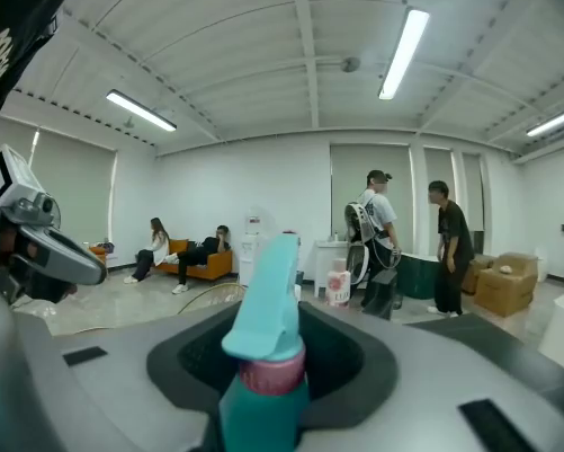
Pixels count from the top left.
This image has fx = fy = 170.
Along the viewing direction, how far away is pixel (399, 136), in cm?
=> 251.9 cm
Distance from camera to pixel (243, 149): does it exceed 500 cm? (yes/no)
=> No
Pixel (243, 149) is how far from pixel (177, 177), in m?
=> 1.711 m
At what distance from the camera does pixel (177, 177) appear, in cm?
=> 339.5 cm
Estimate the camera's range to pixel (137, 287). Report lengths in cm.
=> 210.2 cm
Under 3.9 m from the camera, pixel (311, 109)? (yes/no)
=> Yes
